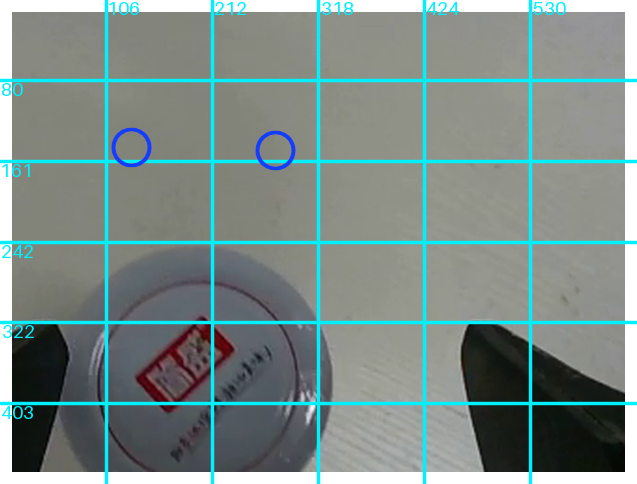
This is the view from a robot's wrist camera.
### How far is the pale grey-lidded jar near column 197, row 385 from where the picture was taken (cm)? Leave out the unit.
15.7

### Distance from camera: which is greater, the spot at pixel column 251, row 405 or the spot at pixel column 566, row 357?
spot at pixel column 566, row 357

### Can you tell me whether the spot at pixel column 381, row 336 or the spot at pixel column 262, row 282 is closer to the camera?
spot at pixel column 262, row 282

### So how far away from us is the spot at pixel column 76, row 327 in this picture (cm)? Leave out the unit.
15.6

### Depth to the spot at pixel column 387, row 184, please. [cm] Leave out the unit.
28.6

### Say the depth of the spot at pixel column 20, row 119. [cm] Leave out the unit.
26.1

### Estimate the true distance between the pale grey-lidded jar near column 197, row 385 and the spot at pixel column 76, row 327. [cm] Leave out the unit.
2.9

